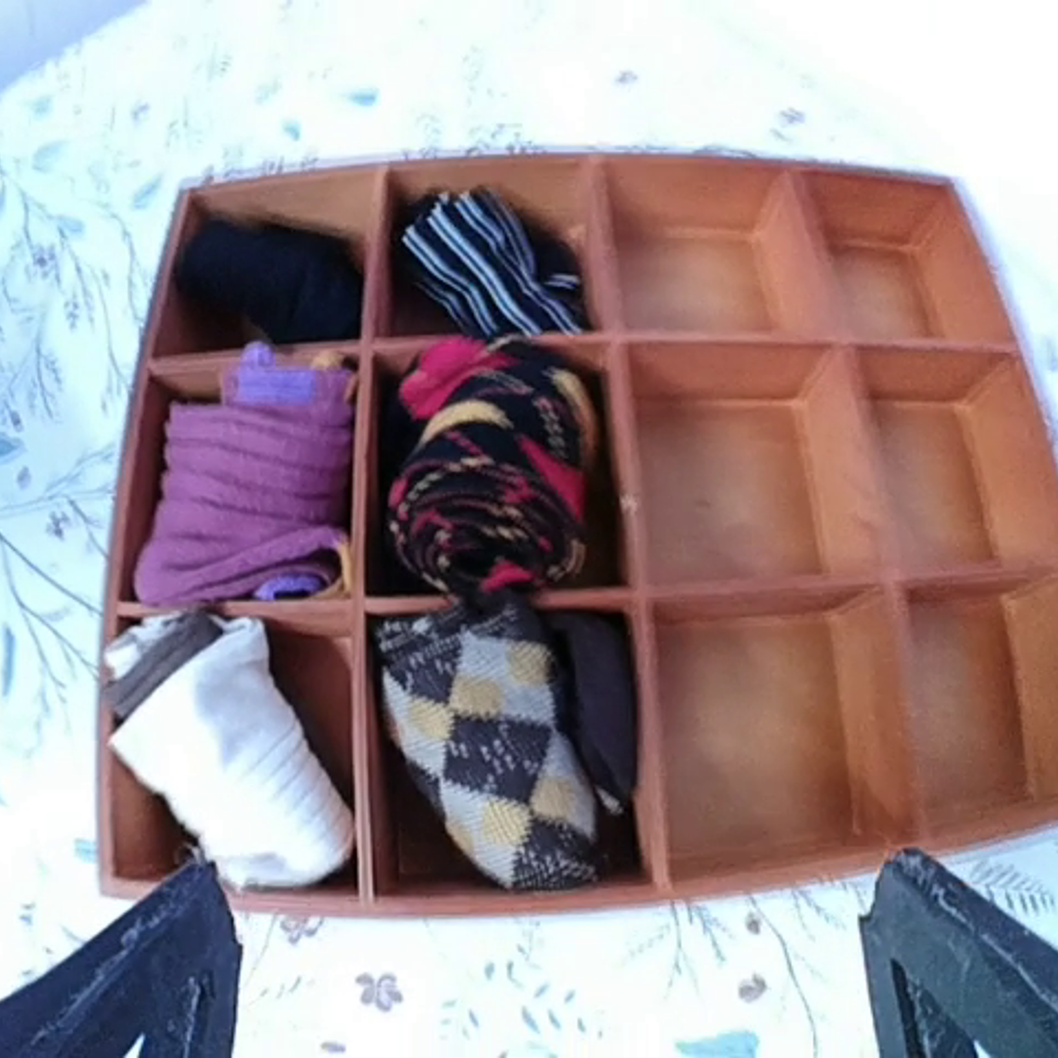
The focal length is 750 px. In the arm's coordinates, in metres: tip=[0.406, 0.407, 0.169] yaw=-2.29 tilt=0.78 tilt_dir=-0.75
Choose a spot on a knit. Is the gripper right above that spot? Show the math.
Knit: pixel (499, 424)
Going straight down, the gripper lands at: (541, 846)
Offset right in the picture ≈ -0.009 m
Offset up in the picture ≈ 0.115 m
Picture right, in the arm's axes = (cos(yaw), sin(yaw)) = (cos(-2.29), sin(-2.29)) = (-0.659, -0.752)
Picture up, in the arm's axes = (-sin(yaw), cos(yaw)) = (0.752, -0.659)
Move = offset right × picture right + offset up × picture up = -0.009 × (-0.659, -0.752) + 0.115 × (0.752, -0.659) = (0.092, -0.069) m
Target = tip + move = (0.406, 0.407) + (0.092, -0.069) = (0.498, 0.338) m
Distance to move = √(0.092² + (-0.069)²) = 0.115 m
Lined up (within 0.02 m)? 0.115 ≥ 0.02, so no
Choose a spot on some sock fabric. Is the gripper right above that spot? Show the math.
Sock fabric: pixel (468, 677)
Going straight down, the gripper lands at: (541, 846)
Offset right in the picture ≈ -0.018 m
Offset up in the picture ≈ 0.047 m
Picture right, in the arm's axes = (cos(yaw), sin(yaw)) = (cos(-2.29), sin(-2.29)) = (-0.659, -0.752)
Picture up, in the arm's axes = (-sin(yaw), cos(yaw)) = (0.752, -0.659)
Move = offset right × picture right + offset up × picture up = -0.018 × (-0.659, -0.752) + 0.047 × (0.752, -0.659) = (0.047, -0.017) m
Target = tip + move = (0.406, 0.407) + (0.047, -0.017) = (0.453, 0.390) m
Distance to move = √(0.047² + (-0.017)²) = 0.050 m
Lined up (within 0.02 m)? 0.050 ≥ 0.02, so no
